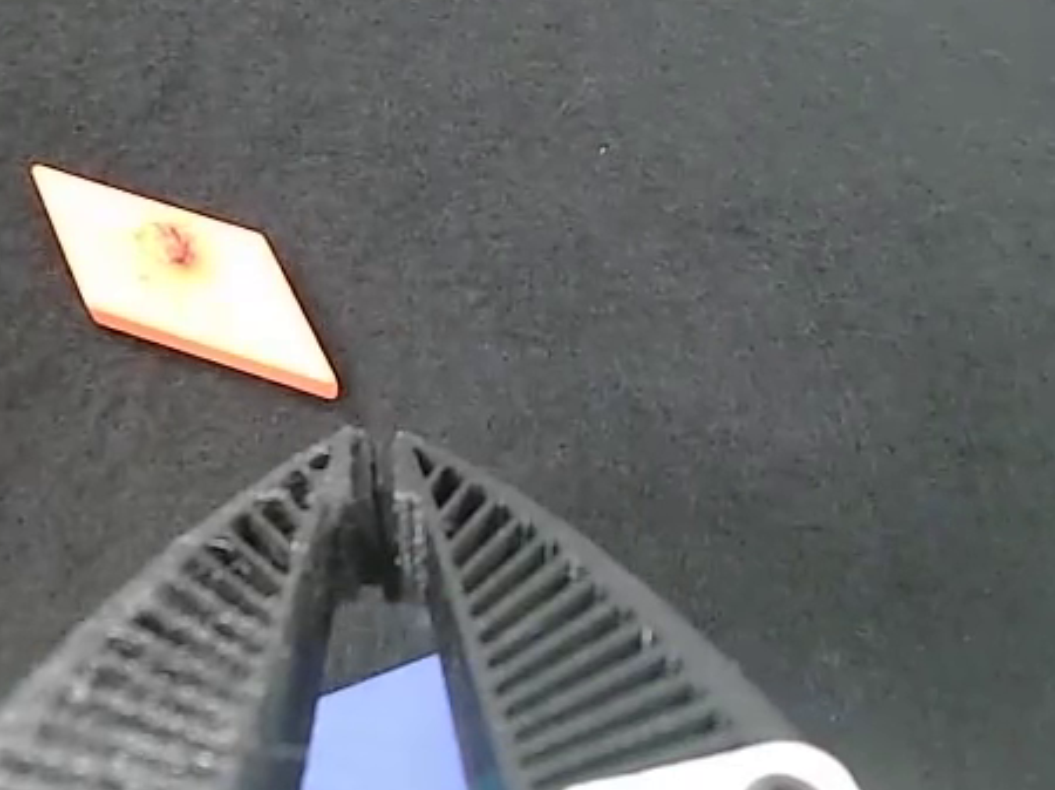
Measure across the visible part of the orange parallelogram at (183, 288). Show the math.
Actual size ≈ 2.6 cm
Opposite edges: (164, 346), (207, 216)
Size in pixels = √((207 - 164)² + (346 - 216)²) = 137 px
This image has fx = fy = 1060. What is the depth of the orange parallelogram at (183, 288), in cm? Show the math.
Distance = focal length × actual size / size in pixels = 1060 × 2.6 / 137 = 20.1 cm
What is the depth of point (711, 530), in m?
0.191
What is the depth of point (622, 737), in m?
0.087
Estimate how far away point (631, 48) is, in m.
0.246
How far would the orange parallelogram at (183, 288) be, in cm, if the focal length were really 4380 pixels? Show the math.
Distance = focal length × actual size / size in pixels = 4380 × 2.6 / 137 = 83.1 cm
